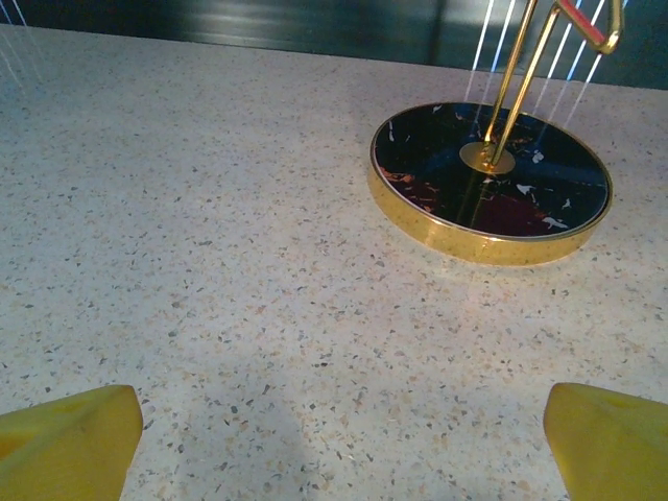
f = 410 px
> Give me the depth of pixel x=290, y=209. Reply in plain English.
Close to 26.0 cm.
> Give me the depth of pixel x=278, y=388. Reply in plain English.
Close to 17.9 cm.
> Give me the depth of pixel x=506, y=193. Reply in plain English.
Close to 24.4 cm.
> Give me the depth of pixel x=468, y=20. Reply in plain English.
Close to 38.2 cm.
